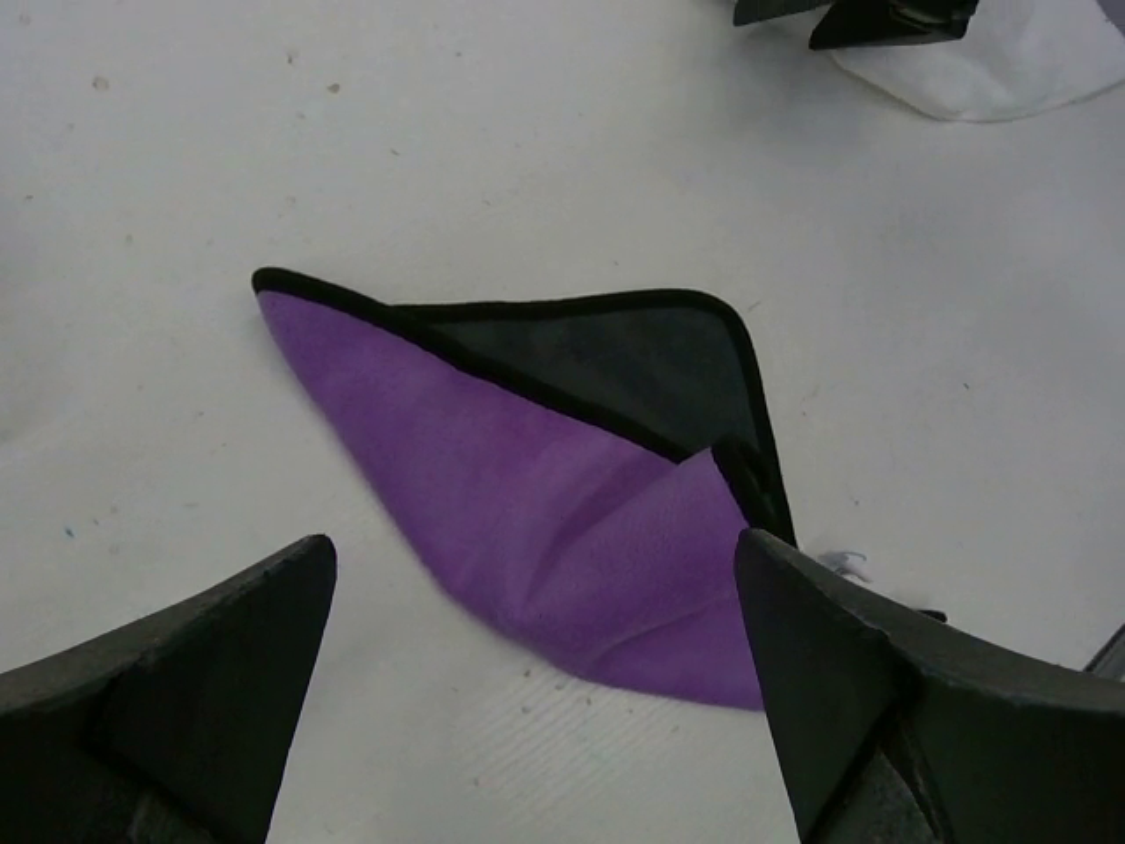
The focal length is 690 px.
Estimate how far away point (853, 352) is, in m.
0.39
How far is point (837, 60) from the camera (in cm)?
42.4
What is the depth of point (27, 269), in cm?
30.2
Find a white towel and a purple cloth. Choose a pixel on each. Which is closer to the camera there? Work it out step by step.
White towel: at (1032, 57), depth ≈ 47.2 cm
Purple cloth: at (575, 540), depth ≈ 30.6 cm
Comparison: 30.6 < 47.2
Closer to the camera: purple cloth
